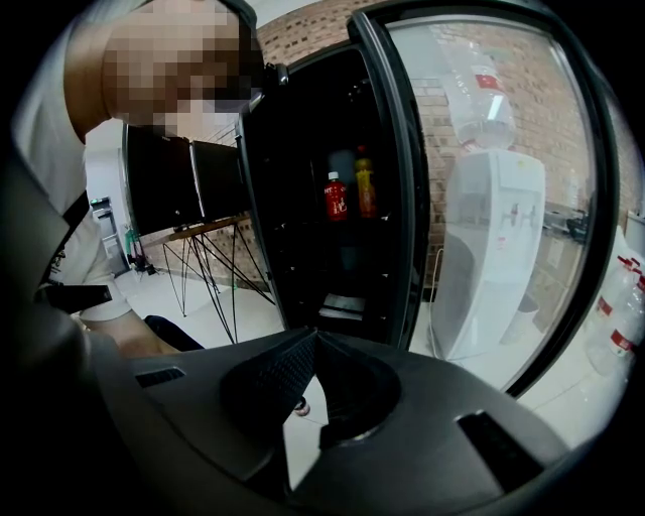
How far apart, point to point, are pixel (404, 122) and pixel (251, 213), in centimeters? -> 38.4
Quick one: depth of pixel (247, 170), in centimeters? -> 34.1
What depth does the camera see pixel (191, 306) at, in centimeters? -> 122.4
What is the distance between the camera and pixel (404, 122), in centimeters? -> 13.0
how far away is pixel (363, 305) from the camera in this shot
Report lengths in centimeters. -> 64.5
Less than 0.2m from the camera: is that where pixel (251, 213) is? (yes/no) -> no
